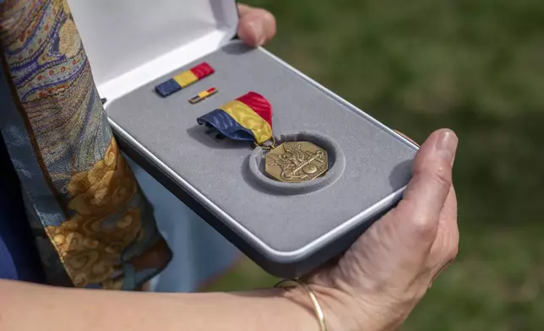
camera-to-medal ribbon at (242, 118) distance (mm): 535
the gold medal at (259, 133) real width (mm): 31
